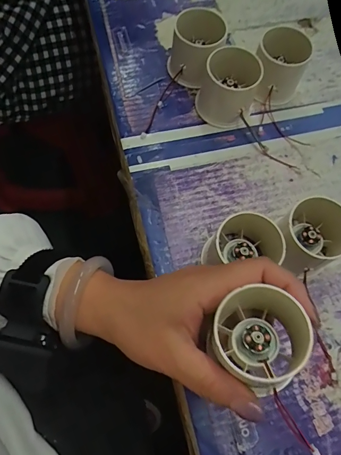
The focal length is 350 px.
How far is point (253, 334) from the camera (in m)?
0.186
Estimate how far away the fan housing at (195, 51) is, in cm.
34.5
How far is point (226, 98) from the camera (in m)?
0.312
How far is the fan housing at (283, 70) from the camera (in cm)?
34.4
